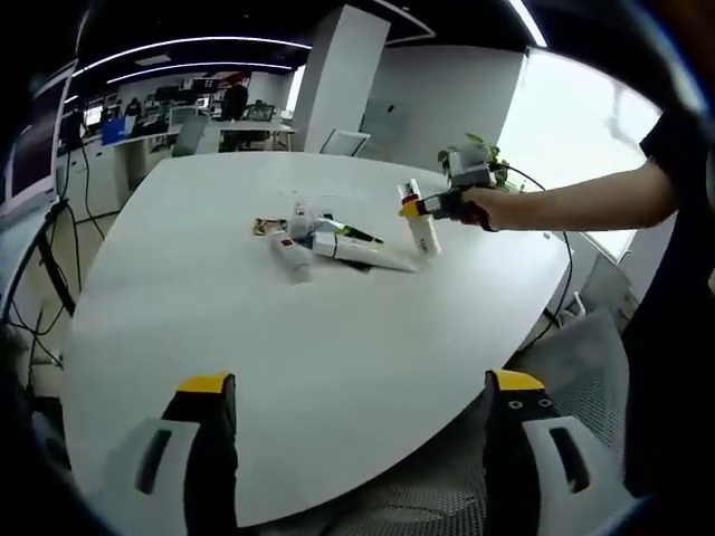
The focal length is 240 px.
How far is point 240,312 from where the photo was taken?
10.15 inches

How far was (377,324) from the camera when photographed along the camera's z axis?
0.992 feet

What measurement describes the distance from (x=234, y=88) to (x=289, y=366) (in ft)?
15.30

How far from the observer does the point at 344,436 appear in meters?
0.17

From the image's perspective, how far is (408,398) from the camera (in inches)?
8.75

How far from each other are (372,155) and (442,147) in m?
1.31

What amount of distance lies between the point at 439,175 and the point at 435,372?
63.31 inches

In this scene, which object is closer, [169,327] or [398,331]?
[169,327]

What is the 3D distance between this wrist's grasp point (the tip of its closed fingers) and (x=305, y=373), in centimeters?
12.5

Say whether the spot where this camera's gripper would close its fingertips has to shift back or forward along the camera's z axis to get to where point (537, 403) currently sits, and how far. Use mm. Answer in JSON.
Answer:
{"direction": "back", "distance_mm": 60}

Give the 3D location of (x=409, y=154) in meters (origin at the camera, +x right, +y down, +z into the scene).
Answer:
(0.654, -1.576, 2.997)

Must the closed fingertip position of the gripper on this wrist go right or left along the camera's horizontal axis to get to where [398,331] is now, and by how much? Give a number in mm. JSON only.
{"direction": "right", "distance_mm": 49}

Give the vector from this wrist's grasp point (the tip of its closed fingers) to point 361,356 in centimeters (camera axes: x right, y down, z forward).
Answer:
(0.1, 5.1, 13.1)

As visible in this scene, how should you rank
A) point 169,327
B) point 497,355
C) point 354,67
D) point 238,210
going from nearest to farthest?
point 169,327, point 497,355, point 238,210, point 354,67

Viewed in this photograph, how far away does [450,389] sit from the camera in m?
0.24

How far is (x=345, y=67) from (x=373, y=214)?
2.81 meters

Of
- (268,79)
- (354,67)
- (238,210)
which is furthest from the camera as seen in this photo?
(268,79)

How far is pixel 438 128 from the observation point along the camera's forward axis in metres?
2.56

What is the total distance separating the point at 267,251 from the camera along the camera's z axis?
0.37 meters

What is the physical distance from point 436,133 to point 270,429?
323.7 centimetres

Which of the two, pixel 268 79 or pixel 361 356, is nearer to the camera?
pixel 361 356

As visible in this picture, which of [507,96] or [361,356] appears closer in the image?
[361,356]

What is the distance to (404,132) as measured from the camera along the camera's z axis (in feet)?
9.69

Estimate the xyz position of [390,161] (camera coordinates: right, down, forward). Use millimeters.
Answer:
(418, -1593, 3288)

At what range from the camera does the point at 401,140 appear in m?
3.04

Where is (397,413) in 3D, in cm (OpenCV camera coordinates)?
(3.5, 14.9, 20.5)

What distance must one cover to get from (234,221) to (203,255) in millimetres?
121
